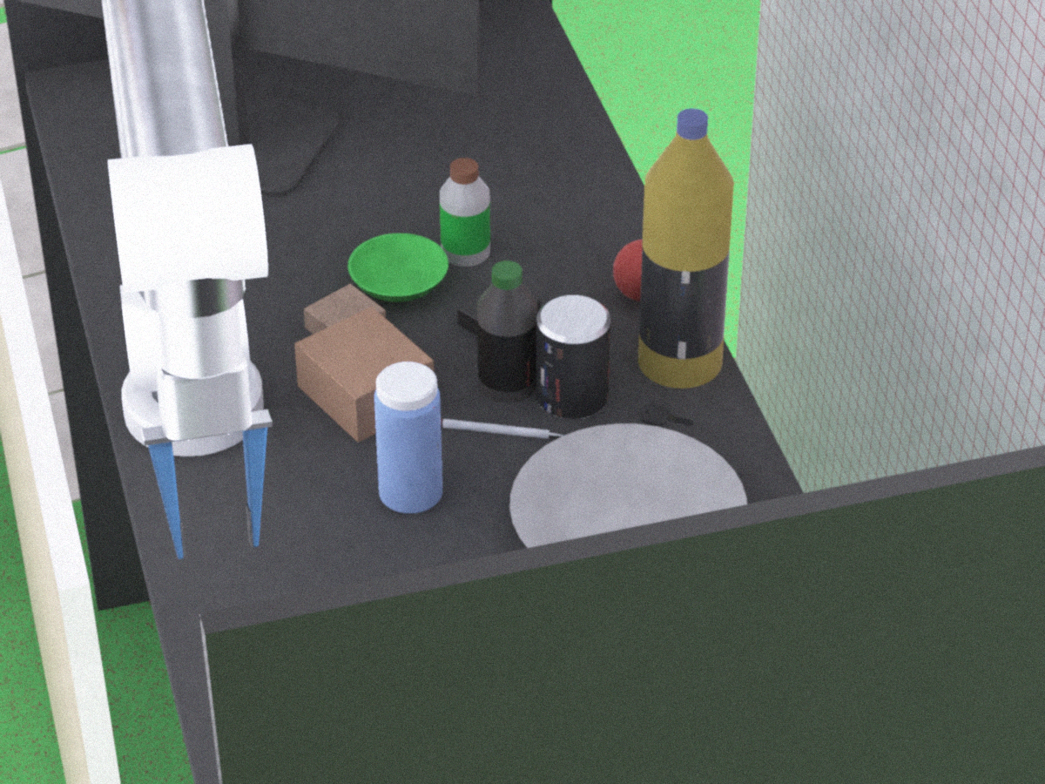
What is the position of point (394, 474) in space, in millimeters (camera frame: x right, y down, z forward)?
(-123, 79, 2564)

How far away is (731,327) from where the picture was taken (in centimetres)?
424.2

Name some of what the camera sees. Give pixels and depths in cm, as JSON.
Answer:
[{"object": "plate", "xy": [617, 483], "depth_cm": 262.9}, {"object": "box", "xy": [353, 367], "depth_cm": 267.5}]

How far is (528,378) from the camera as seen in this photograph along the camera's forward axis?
2713 mm

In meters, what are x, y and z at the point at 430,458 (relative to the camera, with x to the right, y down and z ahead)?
(-0.088, 0.064, 2.558)

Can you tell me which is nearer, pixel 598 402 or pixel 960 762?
pixel 960 762

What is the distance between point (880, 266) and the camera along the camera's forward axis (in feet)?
10.377

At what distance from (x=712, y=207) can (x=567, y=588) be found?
2.729ft

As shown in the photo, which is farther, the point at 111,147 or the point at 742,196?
the point at 742,196

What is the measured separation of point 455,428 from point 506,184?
414 mm

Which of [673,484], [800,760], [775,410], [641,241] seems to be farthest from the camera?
[775,410]

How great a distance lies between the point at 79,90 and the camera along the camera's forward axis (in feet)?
10.289

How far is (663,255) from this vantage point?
8.642 ft

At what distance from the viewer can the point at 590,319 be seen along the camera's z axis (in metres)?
2.653

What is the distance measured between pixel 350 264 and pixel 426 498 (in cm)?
36.5

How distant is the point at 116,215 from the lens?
2103 millimetres

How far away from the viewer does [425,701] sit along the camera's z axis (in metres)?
1.873

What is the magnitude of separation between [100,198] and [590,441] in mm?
686
